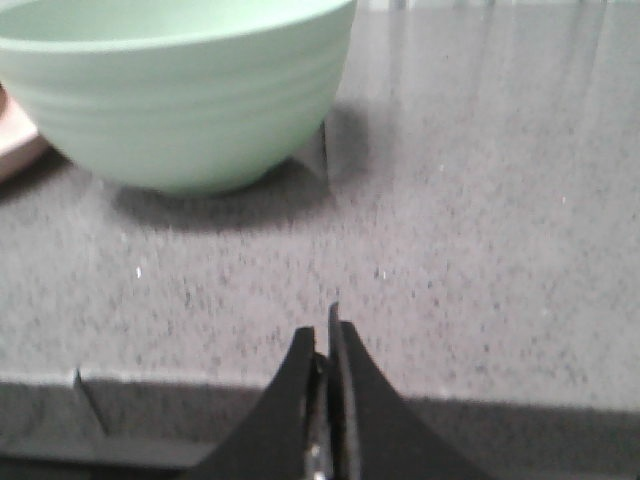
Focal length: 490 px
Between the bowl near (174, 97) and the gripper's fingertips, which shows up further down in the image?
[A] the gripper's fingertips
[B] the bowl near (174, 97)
[A]
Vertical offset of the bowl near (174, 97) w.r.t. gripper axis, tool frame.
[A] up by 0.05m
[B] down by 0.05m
[A]
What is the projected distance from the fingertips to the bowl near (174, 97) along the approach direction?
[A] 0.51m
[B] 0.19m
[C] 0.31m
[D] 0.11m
[D]
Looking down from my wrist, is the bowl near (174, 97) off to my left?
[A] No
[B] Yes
[B]
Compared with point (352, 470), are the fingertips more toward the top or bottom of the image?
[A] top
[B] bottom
[A]
